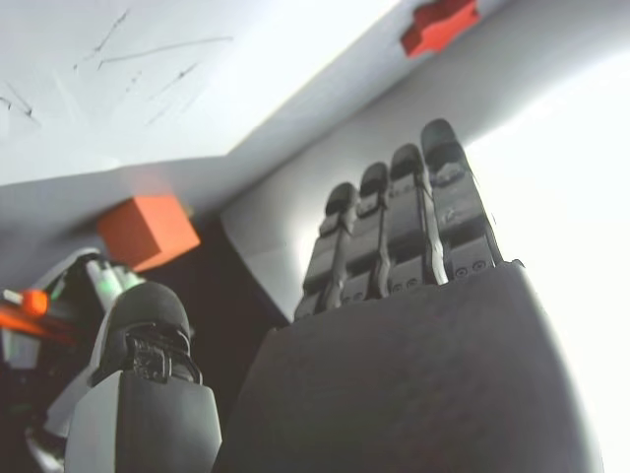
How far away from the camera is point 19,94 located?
0.416 feet

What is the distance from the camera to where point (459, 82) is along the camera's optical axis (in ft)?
1.054

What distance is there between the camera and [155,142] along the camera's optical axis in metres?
0.219

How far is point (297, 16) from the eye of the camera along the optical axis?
16.6 centimetres

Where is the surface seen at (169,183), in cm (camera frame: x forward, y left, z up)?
(31.3, 16.1, 6.6)

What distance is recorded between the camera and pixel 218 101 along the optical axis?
208 mm

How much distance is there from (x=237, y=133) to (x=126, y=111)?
0.106m

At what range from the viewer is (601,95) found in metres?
0.268

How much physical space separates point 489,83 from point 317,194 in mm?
235

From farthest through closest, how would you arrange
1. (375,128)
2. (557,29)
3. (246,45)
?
(375,128), (557,29), (246,45)

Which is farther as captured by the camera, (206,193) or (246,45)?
(206,193)

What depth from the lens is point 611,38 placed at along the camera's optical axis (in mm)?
253

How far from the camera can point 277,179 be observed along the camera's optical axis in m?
0.471

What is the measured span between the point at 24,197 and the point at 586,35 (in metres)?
0.440

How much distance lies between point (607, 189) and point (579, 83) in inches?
3.87

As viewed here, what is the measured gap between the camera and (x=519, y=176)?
0.327m

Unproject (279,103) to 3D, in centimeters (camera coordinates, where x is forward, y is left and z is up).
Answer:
(25.7, 4.6, 11.7)

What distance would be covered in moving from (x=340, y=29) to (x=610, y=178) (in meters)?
0.270

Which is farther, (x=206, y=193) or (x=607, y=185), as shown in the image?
(x=206, y=193)

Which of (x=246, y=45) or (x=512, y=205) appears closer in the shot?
(x=246, y=45)

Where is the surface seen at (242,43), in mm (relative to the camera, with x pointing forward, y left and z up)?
(166, 48, 107)

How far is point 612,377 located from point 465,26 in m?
0.399

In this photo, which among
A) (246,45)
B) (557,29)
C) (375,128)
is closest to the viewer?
(246,45)
